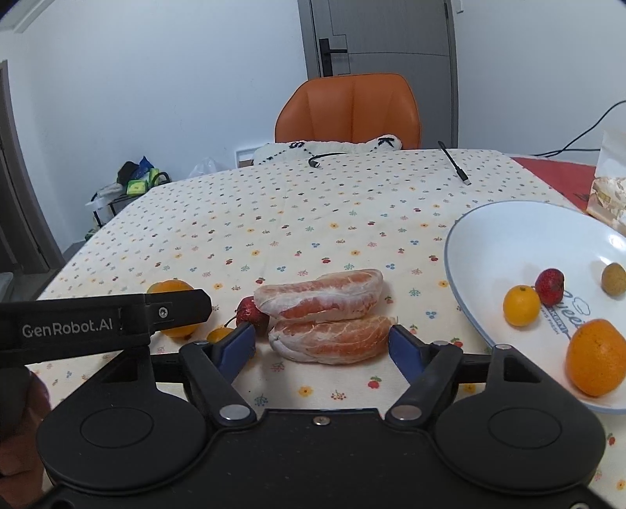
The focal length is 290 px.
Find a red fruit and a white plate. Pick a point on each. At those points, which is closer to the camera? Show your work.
Red fruit: at (250, 311), depth ≈ 17.1 cm
White plate: at (509, 235), depth ≈ 20.6 cm
Compare the depths: 17.1 < 20.6
Closer: red fruit
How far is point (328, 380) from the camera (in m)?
0.151
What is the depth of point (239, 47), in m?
1.308
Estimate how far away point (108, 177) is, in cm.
170.1
